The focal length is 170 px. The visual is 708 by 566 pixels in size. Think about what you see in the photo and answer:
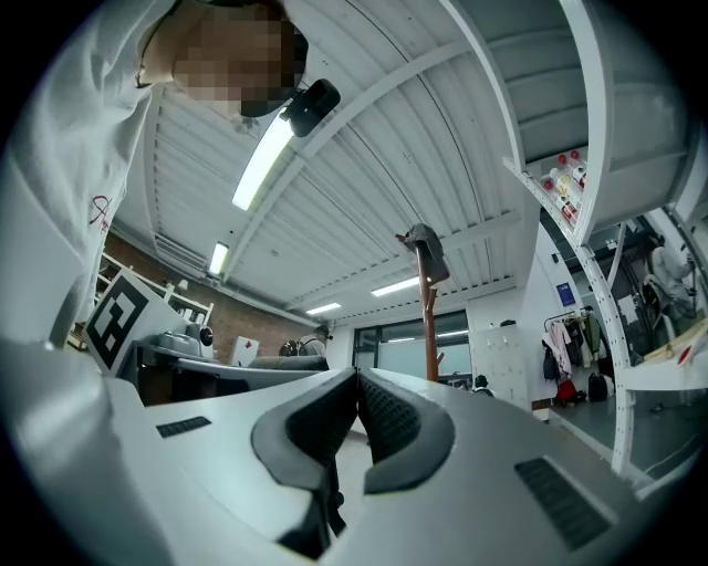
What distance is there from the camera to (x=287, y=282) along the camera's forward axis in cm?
369.6

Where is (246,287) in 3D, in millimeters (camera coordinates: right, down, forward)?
(-2934, 83, 4017)

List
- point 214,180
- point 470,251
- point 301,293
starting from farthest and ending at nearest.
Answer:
point 301,293 > point 470,251 > point 214,180

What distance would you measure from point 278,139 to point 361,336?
470.0 centimetres

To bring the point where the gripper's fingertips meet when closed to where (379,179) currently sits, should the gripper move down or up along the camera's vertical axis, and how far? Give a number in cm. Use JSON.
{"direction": "up", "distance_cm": 119.4}

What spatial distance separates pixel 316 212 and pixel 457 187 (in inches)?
68.37

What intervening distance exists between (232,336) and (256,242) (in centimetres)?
267.0

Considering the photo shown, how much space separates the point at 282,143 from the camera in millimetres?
1021

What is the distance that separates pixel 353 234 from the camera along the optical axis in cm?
235.4

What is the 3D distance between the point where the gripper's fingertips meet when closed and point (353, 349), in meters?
4.898

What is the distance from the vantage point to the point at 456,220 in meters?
1.928

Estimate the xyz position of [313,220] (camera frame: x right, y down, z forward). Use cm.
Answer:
(-57.8, -88.8, 218.0)

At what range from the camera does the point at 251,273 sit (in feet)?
11.411

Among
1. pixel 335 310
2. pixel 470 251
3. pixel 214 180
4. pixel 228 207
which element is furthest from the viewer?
pixel 335 310

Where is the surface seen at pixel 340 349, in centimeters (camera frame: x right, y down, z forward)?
(-45.2, 190.5, 469.4)

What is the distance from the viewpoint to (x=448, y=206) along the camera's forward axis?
1776 millimetres

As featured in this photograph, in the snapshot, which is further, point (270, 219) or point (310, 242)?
point (310, 242)

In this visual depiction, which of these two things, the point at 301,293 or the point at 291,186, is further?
the point at 301,293

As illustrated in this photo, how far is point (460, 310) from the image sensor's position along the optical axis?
3545mm

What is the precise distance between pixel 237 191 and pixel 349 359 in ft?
14.548

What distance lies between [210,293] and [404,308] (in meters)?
5.000

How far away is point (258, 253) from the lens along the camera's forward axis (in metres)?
2.862

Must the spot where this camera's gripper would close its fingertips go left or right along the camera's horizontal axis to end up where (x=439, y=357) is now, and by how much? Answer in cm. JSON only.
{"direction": "right", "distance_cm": 27.8}

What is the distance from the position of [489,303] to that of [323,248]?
3405 mm

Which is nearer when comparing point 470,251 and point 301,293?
point 470,251

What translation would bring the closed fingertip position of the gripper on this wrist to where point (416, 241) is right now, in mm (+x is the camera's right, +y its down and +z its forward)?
(252, -228, 533)

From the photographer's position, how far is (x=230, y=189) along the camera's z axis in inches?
66.82
